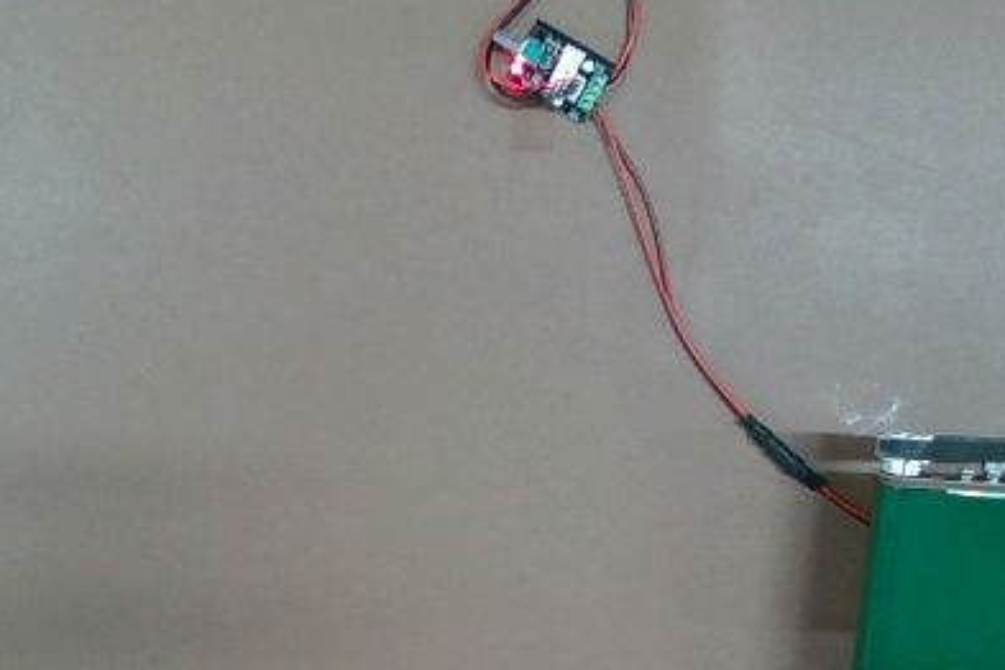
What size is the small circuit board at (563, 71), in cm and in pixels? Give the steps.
Real size ≈ 5.1 cm
Edges: (519, 42), (600, 96)
Size in pixels = √((600 - 519)² + (96 - 42)²) = 97 px
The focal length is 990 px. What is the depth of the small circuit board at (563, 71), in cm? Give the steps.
Distance = focal length × real size / size in pixels = 990 × 5.1 / 97 = 52.1 cm
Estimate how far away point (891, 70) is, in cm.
53.4
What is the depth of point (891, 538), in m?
0.51
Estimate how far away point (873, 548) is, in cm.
51.6
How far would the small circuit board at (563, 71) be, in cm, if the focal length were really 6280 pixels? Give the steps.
Distance = focal length × real size / size in pixels = 6280 × 5.1 / 97 = 330.2 cm
